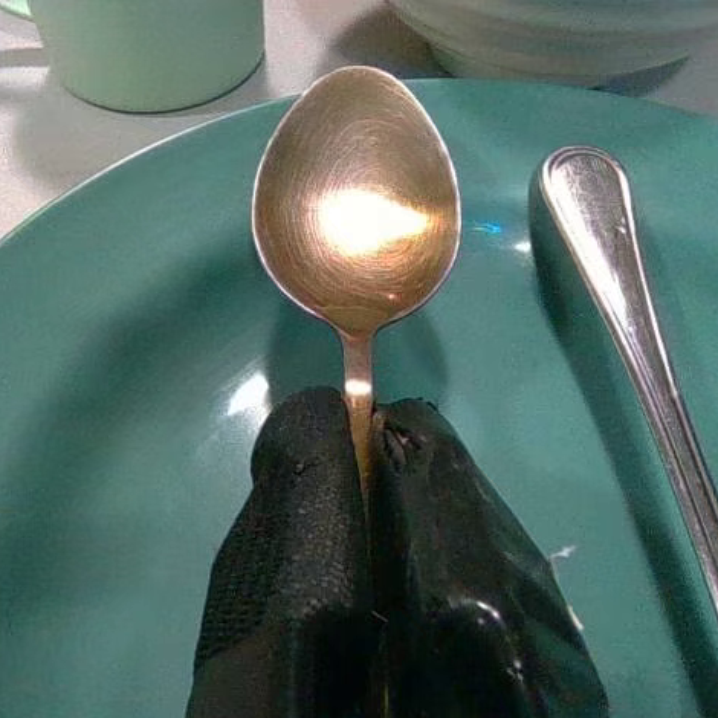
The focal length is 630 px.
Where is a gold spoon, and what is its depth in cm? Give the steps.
Location: (353, 197)
Edge pixels: (299, 304), (459, 233)
Size in the image = √((459 − 299)² + (304 − 233)²) = 175 px
Real size ≈ 3.2 cm
Distance = focal length × real size ÷ size in the image = 630 × 3.2 ÷ 175 = 11.5 cm
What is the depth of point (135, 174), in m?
0.134
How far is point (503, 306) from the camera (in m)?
0.142
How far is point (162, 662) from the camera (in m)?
0.106
